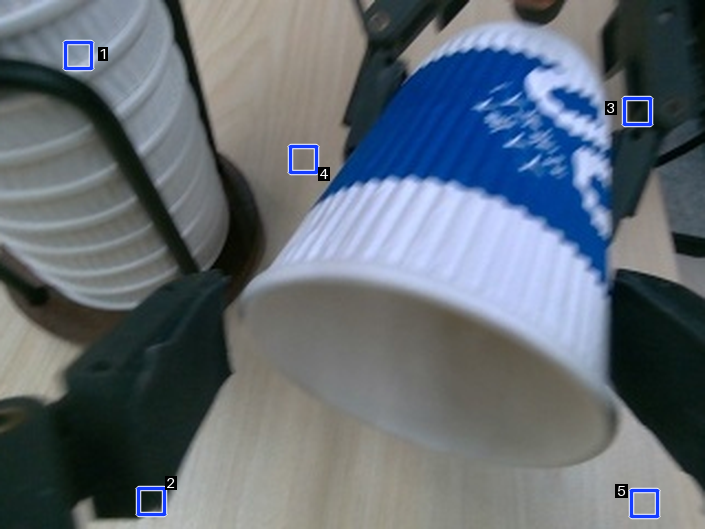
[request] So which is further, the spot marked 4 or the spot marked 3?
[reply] the spot marked 4
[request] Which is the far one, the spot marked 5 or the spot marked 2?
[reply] the spot marked 5
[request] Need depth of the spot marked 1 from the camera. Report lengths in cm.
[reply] around 10.5 centimeters
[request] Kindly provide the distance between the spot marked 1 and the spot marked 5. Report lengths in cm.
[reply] around 23.6 centimeters
